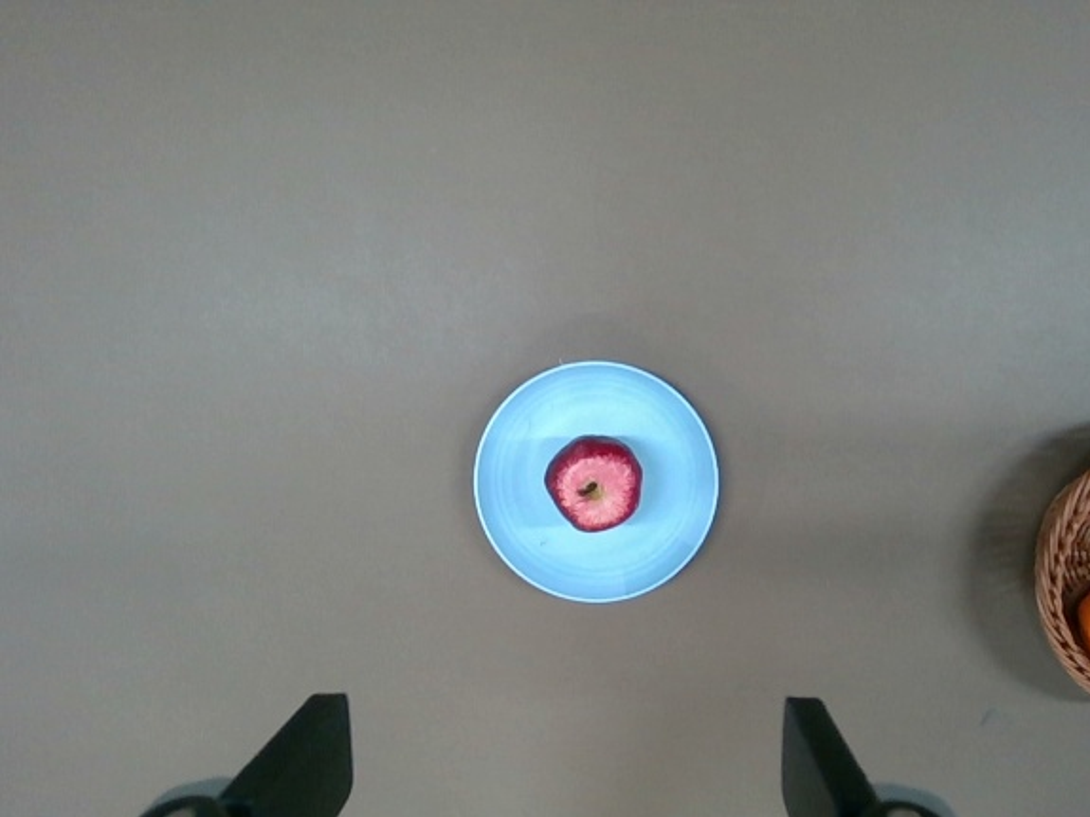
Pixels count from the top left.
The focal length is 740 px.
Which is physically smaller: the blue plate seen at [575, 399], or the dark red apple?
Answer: the dark red apple
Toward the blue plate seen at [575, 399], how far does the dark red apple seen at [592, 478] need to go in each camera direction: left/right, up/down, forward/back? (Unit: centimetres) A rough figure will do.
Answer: left: 2cm, then up: 6cm, then forward: 7cm
